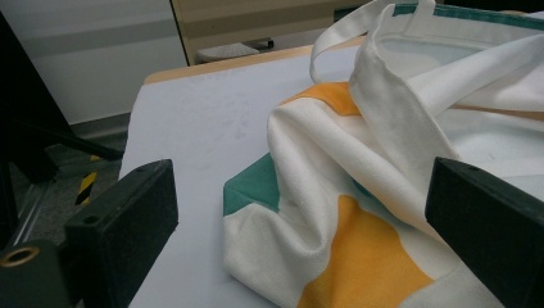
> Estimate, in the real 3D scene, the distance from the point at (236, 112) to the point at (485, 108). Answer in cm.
25.4 centimeters
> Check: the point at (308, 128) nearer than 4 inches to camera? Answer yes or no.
no
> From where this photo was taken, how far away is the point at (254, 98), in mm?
355 millimeters
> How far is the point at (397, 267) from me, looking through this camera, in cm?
15.5 centimeters
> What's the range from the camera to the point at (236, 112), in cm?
33.1 centimeters
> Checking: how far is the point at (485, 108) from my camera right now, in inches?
10.3 inches
